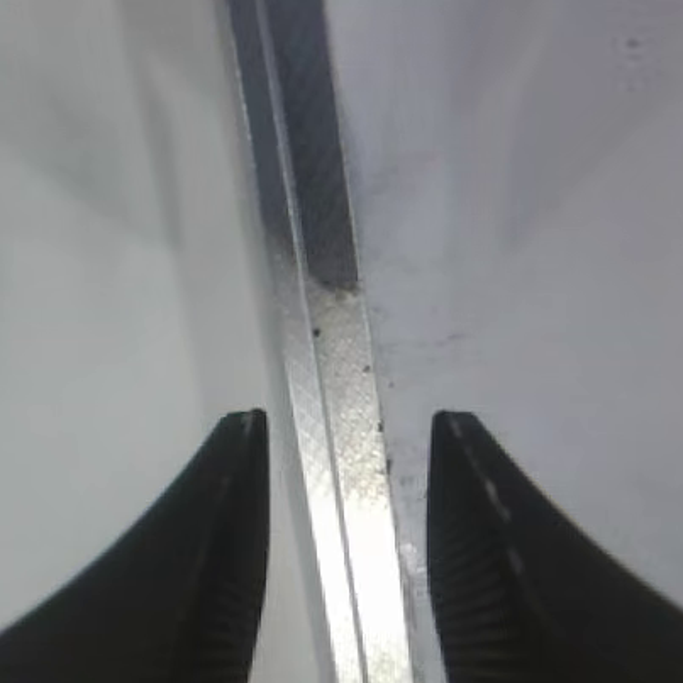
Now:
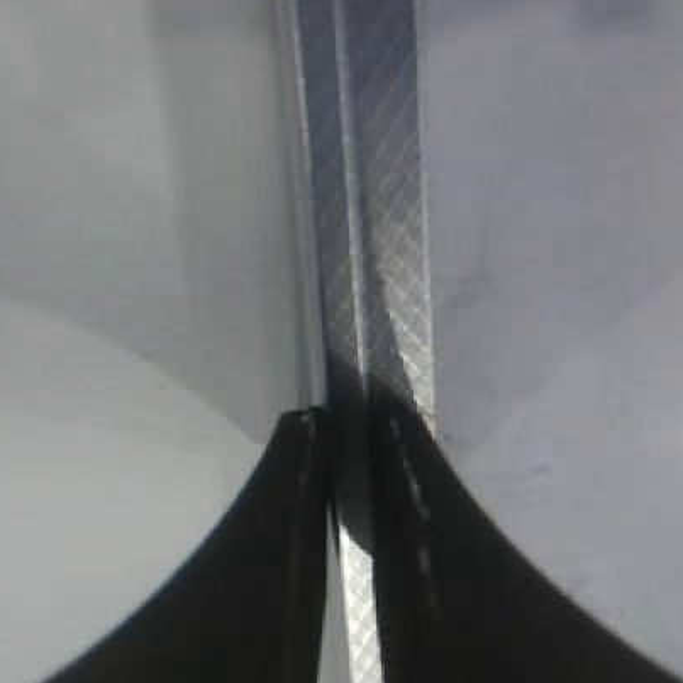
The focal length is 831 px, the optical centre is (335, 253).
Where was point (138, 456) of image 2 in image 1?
[121, 328]
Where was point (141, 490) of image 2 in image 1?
[125, 357]
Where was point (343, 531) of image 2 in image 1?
[288, 383]
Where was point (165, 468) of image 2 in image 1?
[143, 339]
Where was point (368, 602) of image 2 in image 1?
[313, 447]
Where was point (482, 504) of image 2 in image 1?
[403, 365]
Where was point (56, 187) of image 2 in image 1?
[48, 105]
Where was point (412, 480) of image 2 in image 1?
on the gripper
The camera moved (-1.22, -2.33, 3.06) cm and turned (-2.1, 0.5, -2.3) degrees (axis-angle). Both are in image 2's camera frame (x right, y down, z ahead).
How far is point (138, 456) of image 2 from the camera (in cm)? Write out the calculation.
Same point in image 1: (121, 328)
Lens distortion: small
Corrected for the turn = (121, 328) rotated by (2.1, -0.5, 2.3) degrees = (112, 289)
Disparity in y = 289 - 456 = -167 px
Pixels from centre = 289 - 253 = 36 px
Depth = (focal length * move down - pixels from centre * move ahead) / disparity = (831 * (-2.33) - 36 * 3.06) / (-167) = (-1936.23 - 110.16) / (-167) = -2046.39 / (-167) = 12.3 cm
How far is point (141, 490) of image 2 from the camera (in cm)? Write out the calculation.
Same point in image 1: (125, 357)
Lens distortion: small
Corrected for the turn = (125, 357) rotated by (2.1, -0.5, 2.3) degrees = (115, 318)
Disparity in y = 318 - 490 = -172 px
Pixels from centre = 318 - 253 = 65 px
Depth = (focal length * move down - pixels from centre * move ahead) / disparity = (831 * (-2.33) - 65 * 3.06) / (-172) = (-1936.23 - 198.9) / (-172) = -2135.13 / (-172) = 12.4 cm
